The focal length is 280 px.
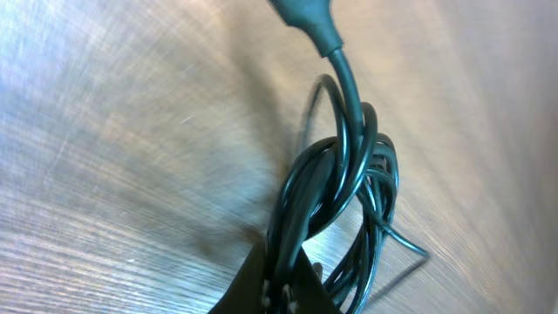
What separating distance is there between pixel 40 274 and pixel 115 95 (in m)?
0.066

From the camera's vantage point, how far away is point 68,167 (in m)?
0.094

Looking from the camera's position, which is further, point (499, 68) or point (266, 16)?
point (499, 68)

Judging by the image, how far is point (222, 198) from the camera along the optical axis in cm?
12.8

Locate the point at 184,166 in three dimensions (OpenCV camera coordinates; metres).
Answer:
(-0.039, 0.003, 0.116)

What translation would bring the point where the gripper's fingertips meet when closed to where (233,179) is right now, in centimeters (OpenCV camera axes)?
(-2.0, -2.4, 3.4)

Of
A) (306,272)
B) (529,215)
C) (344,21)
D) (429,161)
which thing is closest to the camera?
(306,272)

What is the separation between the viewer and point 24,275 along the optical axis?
0.092 metres

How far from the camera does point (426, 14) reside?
0.189 metres

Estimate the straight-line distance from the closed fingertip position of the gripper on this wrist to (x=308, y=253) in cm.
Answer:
7.4

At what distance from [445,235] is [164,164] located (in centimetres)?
26.0

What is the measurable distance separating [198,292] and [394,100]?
160mm

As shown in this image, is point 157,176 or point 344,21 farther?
point 344,21

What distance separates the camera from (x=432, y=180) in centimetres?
22.9

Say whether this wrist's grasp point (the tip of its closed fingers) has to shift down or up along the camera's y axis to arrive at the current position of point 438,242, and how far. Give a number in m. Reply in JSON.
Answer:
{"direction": "down", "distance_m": 0.044}

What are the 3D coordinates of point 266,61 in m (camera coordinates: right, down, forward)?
(-0.006, -0.044, 0.128)

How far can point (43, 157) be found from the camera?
0.295ft

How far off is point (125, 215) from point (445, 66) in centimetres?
23.2

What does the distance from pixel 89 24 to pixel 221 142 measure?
0.061m

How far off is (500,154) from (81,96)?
0.371 meters

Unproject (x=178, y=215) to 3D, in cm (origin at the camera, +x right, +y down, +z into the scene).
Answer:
(-4.2, 2.4, 11.8)

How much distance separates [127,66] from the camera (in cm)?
9.9

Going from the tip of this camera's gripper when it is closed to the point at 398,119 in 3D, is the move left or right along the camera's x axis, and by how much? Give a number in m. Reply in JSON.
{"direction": "right", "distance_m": 0.082}

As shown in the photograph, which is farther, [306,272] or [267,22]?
[267,22]

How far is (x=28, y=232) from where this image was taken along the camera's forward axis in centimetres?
9.1

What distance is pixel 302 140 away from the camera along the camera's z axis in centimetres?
14.8

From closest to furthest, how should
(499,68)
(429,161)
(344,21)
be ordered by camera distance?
(344,21) → (429,161) → (499,68)
